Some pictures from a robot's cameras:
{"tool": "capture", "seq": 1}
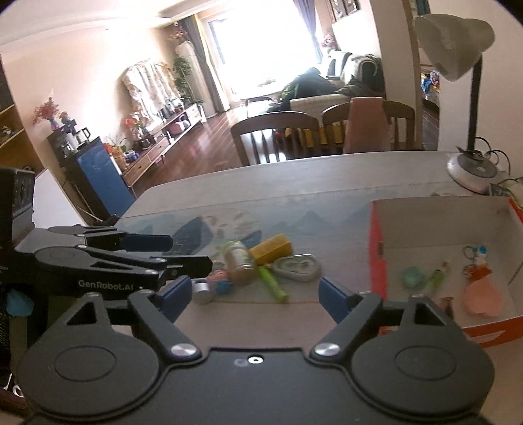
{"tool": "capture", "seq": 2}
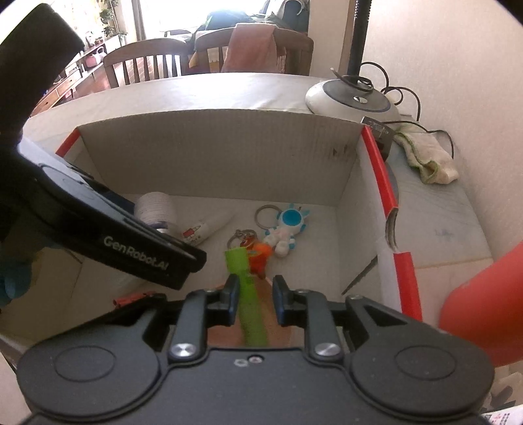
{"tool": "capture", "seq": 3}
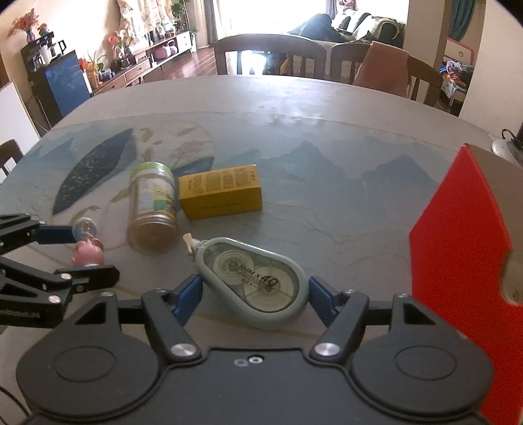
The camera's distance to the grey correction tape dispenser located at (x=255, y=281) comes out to 0.4ft.
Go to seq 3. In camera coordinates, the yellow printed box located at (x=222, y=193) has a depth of 0.6ft.
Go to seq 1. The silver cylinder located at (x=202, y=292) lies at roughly 1.3ft from the camera.
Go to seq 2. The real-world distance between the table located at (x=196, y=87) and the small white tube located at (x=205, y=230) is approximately 1.2ft.
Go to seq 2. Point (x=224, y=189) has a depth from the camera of 0.8ft.
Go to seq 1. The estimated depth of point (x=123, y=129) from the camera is 9.2ft.
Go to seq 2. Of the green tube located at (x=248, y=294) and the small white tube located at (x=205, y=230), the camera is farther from the small white tube.
